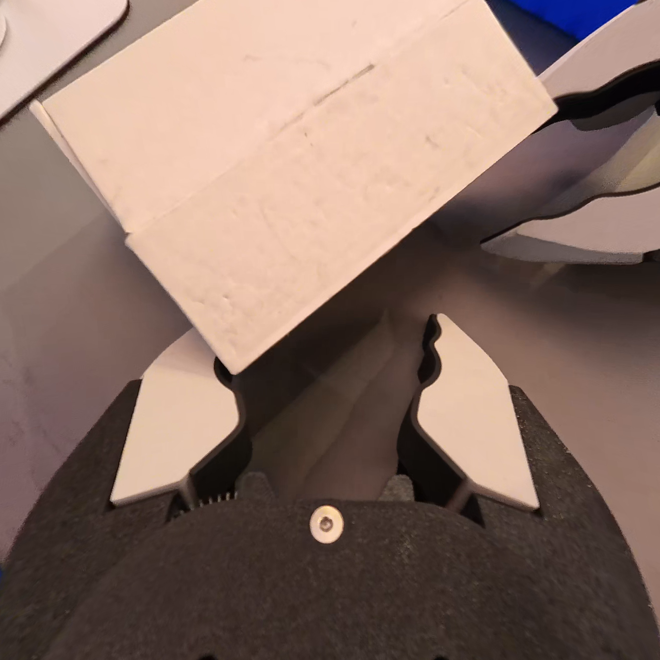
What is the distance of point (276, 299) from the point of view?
83mm

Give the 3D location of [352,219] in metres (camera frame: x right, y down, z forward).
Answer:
(0.007, -0.035, 0.088)

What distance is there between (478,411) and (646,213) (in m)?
0.095

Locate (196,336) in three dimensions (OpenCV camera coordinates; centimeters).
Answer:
(-5.0, 0.2, 10.3)

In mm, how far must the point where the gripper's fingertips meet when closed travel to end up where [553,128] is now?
176

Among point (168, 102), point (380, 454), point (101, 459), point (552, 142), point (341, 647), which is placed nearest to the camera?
point (341, 647)

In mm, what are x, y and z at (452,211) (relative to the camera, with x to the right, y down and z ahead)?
(69, -67, 156)

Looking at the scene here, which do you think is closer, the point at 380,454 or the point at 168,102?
the point at 168,102

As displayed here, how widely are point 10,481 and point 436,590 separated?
19.9 centimetres

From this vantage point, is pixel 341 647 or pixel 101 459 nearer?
pixel 341 647

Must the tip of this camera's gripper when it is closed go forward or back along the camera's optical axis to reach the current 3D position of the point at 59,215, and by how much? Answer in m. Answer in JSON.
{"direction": "forward", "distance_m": 0.025}

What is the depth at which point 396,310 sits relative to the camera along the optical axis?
0.476 ft

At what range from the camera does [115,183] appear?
0.082 m

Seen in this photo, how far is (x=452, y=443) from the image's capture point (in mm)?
68

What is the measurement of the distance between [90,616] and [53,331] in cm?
16.8

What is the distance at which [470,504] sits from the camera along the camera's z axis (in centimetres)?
5.9

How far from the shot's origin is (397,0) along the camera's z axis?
9.5cm

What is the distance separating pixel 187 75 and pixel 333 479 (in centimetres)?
16.3

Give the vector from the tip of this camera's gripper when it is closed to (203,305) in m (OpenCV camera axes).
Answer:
(-0.036, 0.001, -0.063)

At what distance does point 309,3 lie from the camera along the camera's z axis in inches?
3.68

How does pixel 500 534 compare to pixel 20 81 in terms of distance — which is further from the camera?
pixel 20 81

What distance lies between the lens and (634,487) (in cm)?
12.1

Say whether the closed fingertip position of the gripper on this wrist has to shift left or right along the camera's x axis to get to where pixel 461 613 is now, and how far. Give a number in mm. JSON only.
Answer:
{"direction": "right", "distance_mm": 20}

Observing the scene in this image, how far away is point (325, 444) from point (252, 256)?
0.307ft

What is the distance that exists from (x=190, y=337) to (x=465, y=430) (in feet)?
0.313

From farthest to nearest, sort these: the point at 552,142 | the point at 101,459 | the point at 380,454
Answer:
the point at 552,142, the point at 380,454, the point at 101,459

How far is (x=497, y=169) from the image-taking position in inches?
6.33
